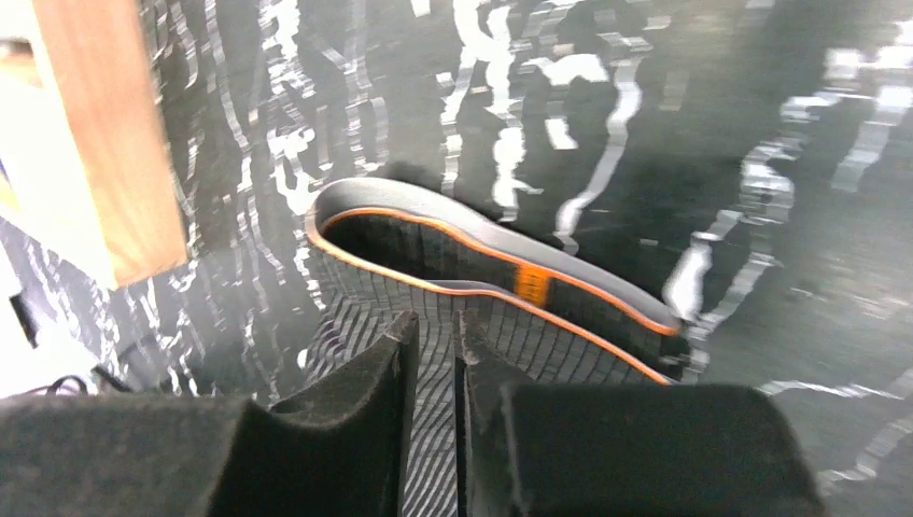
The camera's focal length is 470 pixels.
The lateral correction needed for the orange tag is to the right.
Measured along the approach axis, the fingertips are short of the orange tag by 0.9 inches.
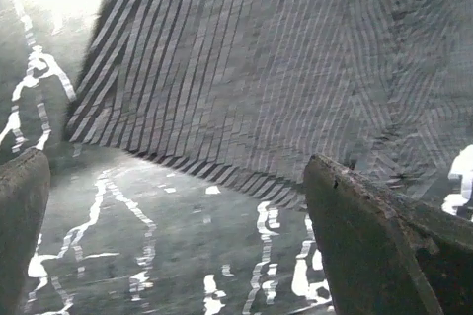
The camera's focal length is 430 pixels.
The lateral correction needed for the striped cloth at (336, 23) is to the right.
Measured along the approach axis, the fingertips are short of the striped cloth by 4.7 inches.
